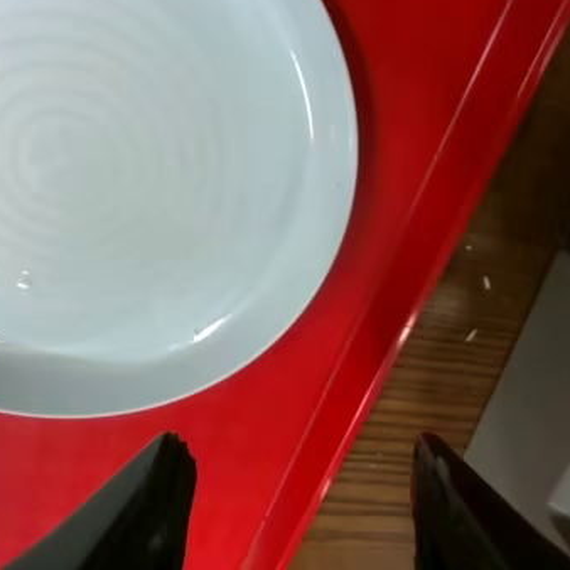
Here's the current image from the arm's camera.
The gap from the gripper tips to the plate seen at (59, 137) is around 13.5 cm.
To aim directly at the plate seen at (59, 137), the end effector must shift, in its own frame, up.
